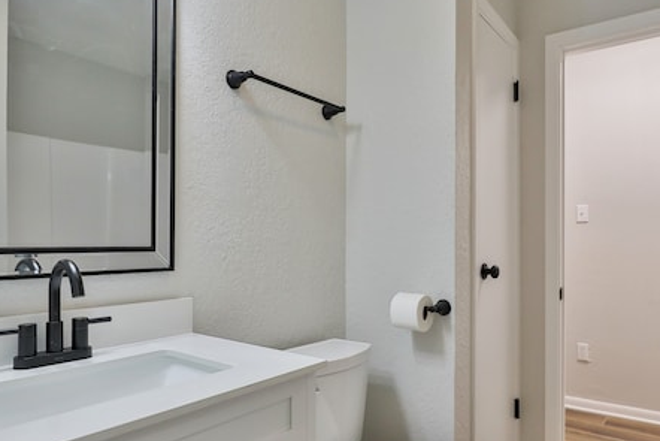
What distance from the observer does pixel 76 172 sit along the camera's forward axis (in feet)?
3.71

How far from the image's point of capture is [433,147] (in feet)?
5.58

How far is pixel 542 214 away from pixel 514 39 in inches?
32.5

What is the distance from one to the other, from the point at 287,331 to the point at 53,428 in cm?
103

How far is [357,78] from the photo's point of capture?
1.92 m

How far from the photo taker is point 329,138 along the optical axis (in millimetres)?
1854

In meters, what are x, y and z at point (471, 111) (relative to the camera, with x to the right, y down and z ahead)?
(0.53, -0.40, 1.76)

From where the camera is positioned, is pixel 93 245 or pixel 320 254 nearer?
pixel 93 245

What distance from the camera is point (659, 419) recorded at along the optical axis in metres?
2.71

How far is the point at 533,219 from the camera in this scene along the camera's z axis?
7.17ft

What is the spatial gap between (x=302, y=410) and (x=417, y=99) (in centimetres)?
122

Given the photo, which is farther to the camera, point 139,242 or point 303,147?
point 303,147

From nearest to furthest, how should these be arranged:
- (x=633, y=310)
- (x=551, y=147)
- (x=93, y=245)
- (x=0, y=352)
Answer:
(x=0, y=352) < (x=93, y=245) < (x=551, y=147) < (x=633, y=310)

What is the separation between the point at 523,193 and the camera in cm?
222

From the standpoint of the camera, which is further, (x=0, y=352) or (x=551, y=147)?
(x=551, y=147)

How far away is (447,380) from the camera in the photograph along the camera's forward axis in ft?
5.29

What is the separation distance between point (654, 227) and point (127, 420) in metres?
3.14

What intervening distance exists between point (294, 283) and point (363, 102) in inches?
30.6

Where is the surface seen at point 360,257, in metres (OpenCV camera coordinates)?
(0.13, 0.15, 1.87)

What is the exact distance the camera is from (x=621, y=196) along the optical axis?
2916mm

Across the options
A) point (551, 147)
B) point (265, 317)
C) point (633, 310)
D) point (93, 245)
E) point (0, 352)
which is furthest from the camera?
point (633, 310)

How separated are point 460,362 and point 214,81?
1.24 metres

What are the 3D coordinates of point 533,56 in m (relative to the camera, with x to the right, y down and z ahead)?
(0.97, -0.77, 2.24)
